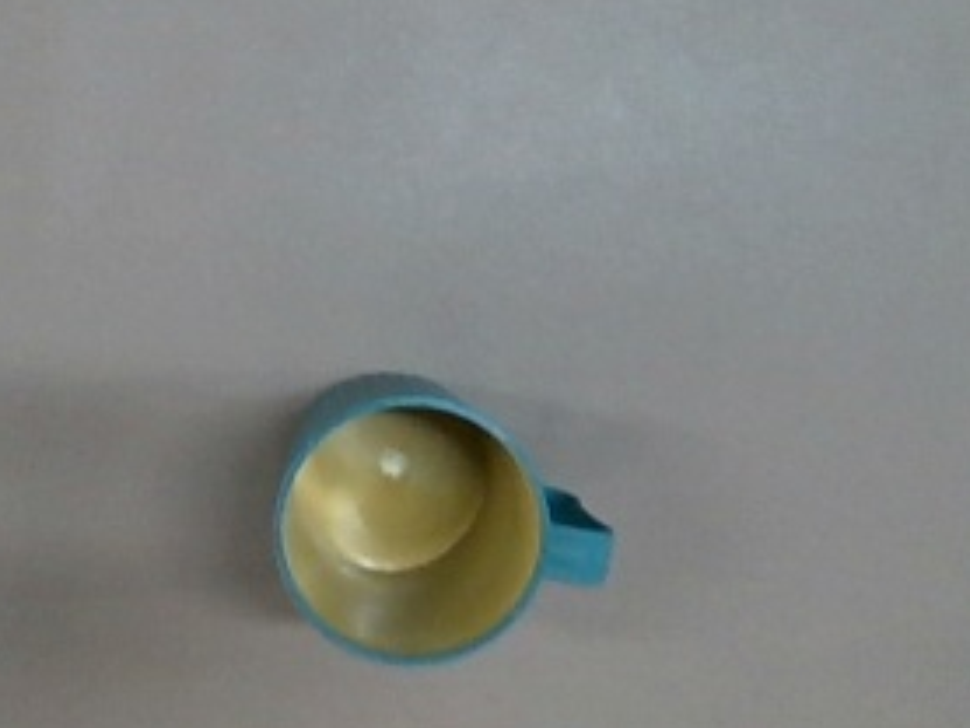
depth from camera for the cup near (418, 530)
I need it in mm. 498
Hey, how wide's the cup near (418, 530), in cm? 9.7
